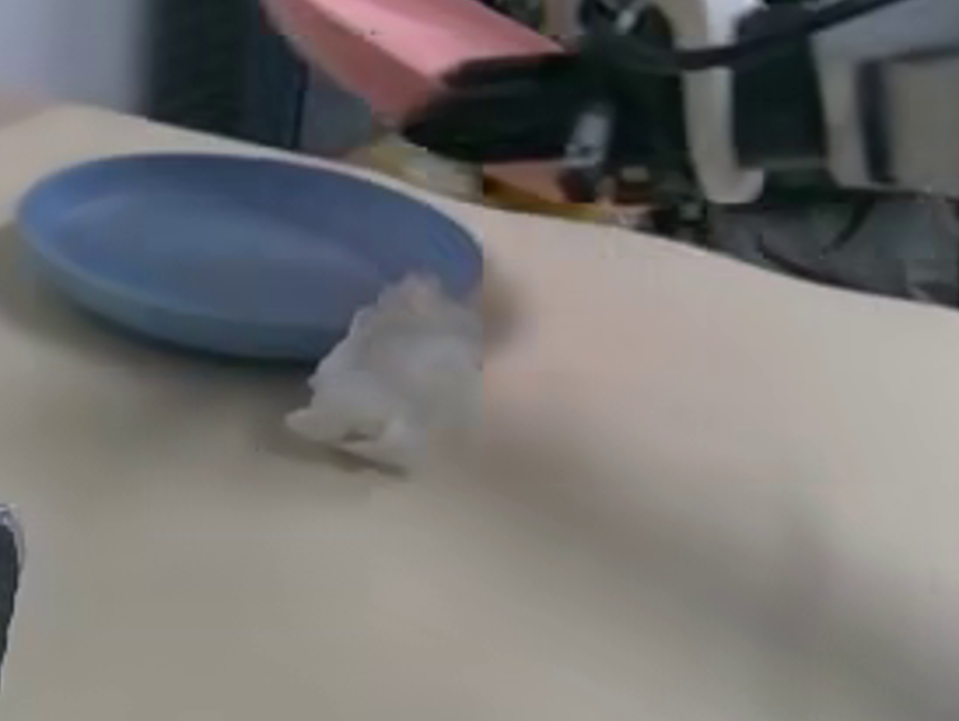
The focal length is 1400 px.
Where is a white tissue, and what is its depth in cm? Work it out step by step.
Position in the image: (397, 383)
Edges: (351, 454), (457, 301)
Size in the image = √((457 − 351)² + (454 − 301)²) = 186 px
Physical size ≈ 6.5 cm
Depth = focal length × physical size ÷ size in the image = 1400 × 6.5 ÷ 186 = 48.9 cm
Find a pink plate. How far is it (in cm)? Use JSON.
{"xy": [365, 22], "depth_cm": 48.8}
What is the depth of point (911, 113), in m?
0.377
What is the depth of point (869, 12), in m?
0.387
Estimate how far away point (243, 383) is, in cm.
49.9
